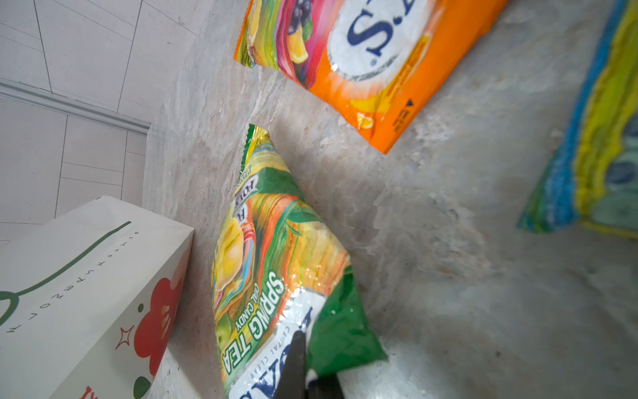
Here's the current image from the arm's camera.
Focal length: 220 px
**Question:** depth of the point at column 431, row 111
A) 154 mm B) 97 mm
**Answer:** B)

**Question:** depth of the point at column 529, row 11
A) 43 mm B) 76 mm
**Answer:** B)

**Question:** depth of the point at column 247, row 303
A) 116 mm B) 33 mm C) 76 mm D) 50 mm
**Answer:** A)

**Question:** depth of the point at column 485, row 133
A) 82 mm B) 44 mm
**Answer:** A)

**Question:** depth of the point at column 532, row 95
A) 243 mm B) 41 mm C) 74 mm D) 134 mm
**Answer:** C)

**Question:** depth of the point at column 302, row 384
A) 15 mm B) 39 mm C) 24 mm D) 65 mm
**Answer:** D)

